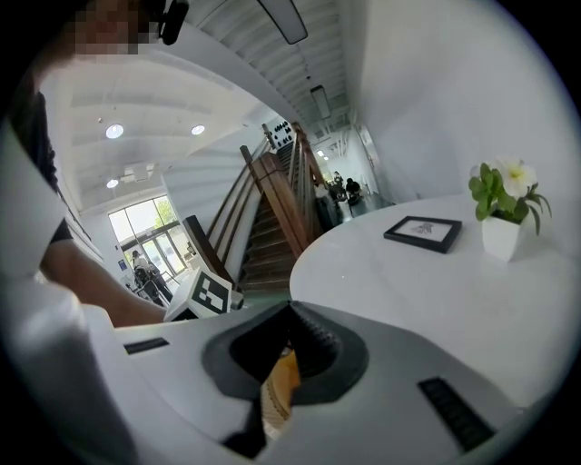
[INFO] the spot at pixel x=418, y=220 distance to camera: 28 centimetres
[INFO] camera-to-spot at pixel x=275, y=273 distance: 182 centimetres
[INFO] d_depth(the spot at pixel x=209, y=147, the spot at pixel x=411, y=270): 199 centimetres
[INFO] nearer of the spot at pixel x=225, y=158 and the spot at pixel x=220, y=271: The spot at pixel x=220, y=271
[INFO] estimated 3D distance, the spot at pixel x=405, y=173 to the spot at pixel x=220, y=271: 285 centimetres
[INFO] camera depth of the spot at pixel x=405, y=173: 143 centimetres
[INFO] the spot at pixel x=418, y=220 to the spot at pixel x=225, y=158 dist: 324 centimetres
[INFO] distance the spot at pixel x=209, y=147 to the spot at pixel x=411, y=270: 324 centimetres
